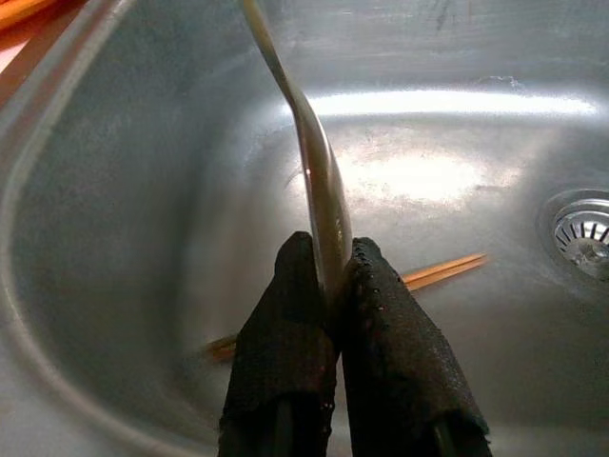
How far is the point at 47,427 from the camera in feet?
0.288

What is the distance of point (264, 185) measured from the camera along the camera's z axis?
38.1 cm

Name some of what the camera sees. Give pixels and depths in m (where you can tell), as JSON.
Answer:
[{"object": "drain", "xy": [580, 233], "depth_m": 0.333}, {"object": "spoon", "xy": [319, 182]}, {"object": "thin orange stick", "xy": [433, 272], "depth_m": 0.327}]

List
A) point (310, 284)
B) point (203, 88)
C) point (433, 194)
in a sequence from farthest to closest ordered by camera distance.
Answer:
point (433, 194) > point (203, 88) > point (310, 284)

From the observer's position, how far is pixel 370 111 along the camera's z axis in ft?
1.332

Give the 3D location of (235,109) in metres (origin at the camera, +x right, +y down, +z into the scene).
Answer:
(-0.065, -0.111, 0.367)

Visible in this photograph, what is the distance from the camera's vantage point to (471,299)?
31.4 cm

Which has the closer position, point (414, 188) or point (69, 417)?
point (69, 417)

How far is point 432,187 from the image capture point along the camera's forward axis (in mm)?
373

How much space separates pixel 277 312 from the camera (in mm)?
67

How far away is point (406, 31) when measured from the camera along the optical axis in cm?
35.3

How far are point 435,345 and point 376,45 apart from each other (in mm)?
361

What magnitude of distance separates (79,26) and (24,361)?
191 mm

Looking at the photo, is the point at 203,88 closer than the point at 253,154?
Yes

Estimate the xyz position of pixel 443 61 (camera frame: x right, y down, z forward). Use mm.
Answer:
(141, -162, 375)

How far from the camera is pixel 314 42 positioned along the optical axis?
1.179ft

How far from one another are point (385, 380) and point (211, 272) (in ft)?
0.910
